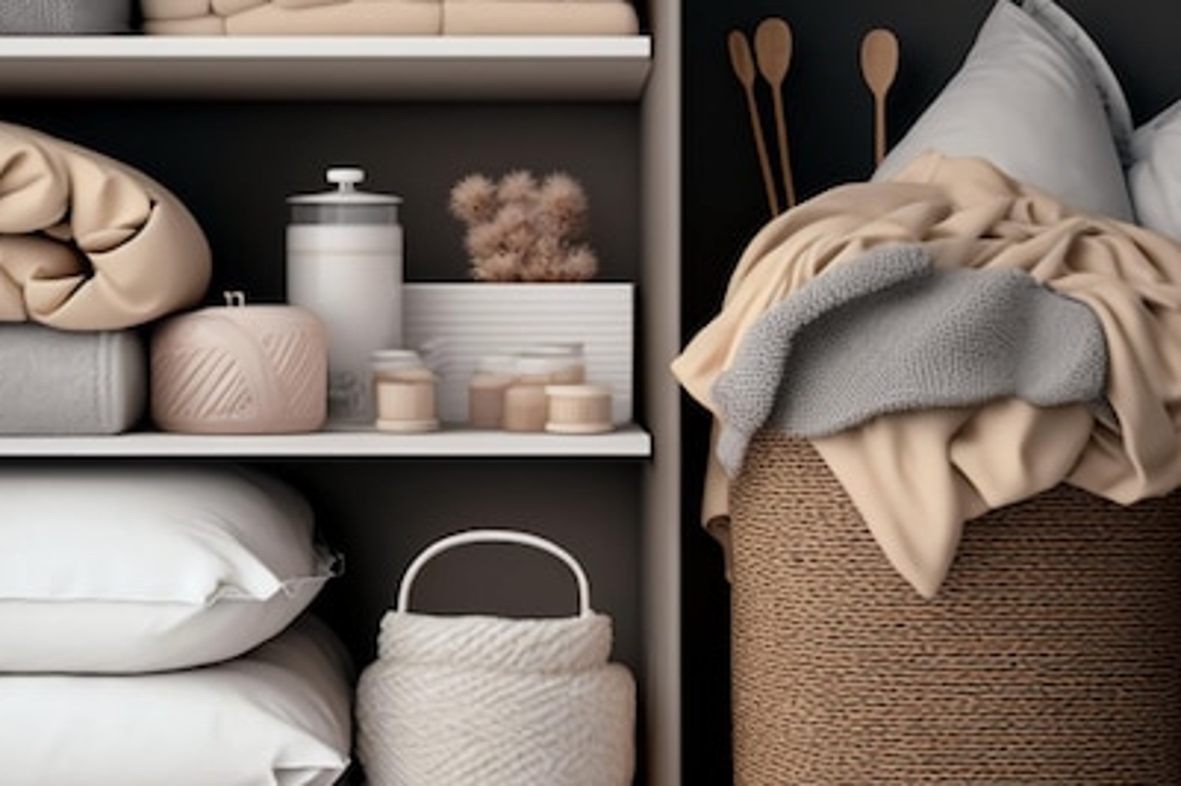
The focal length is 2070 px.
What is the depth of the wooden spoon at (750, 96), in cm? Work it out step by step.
Edges: (734, 29), (781, 211)
True span across the line of sight ≈ 21.7 cm
Span in pixels = √((781 - 734)² + (211 - 29)²) = 188 px
Depth = focal length × true span / span in pixels = 2070 × 21.7 / 188 = 238.9 cm
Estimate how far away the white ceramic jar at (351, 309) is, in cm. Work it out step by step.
Edges: (345, 166), (345, 424)
True span across the line of sight ≈ 27.9 cm
Span in pixels = 424 - 166 = 258 px
Depth = focal length × true span / span in pixels = 2070 × 27.9 / 258 = 223.8 cm
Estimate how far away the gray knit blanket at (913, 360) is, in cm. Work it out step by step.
Edges: (712, 390), (1104, 333)
True span across the line of sight ≈ 34.2 cm
Span in pixels = √((1104 - 712)² + (390 - 333)²) = 396 px
Depth = focal length × true span / span in pixels = 2070 × 34.2 / 396 = 178.8 cm
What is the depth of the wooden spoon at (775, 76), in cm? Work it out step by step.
Edges: (782, 18), (786, 206)
True span across the line of sight ≈ 21.5 cm
Span in pixels = √((786 - 782)² + (206 - 18)²) = 188 px
Depth = focal length × true span / span in pixels = 2070 × 21.5 / 188 = 236.7 cm
